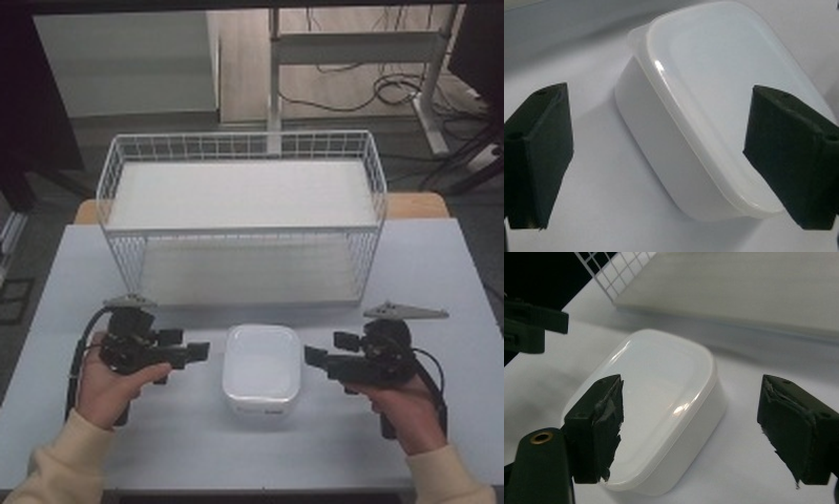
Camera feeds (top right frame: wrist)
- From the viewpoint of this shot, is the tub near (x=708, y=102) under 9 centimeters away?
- No
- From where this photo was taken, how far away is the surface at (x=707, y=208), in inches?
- Around 7.2 inches
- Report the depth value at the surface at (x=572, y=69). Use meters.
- Around 0.206 meters
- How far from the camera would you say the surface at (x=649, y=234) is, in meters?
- Around 0.190 meters
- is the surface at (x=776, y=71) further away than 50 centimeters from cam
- No
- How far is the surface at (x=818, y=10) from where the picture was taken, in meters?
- Around 0.430 meters
